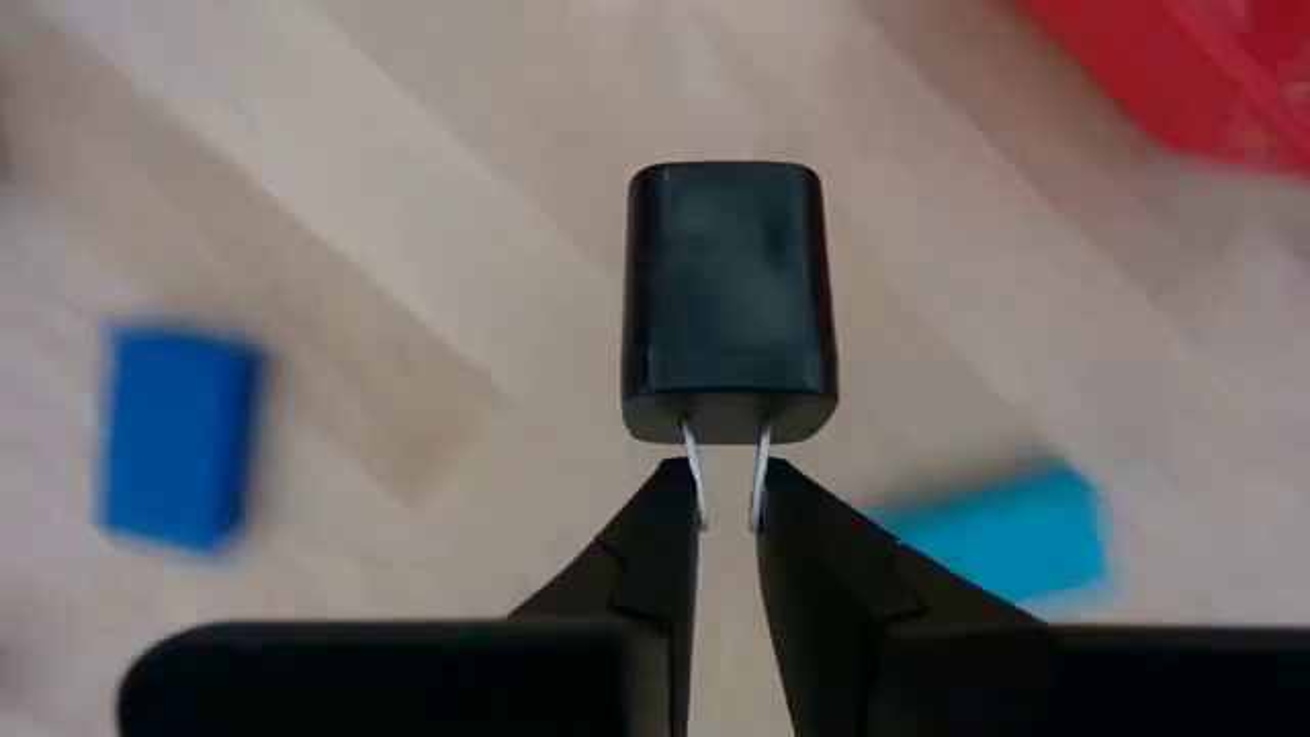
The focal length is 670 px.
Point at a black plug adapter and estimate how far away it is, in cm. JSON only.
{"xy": [727, 299], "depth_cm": 9.0}
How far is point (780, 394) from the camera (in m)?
0.087
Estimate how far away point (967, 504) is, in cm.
18.2
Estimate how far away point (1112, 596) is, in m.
0.192
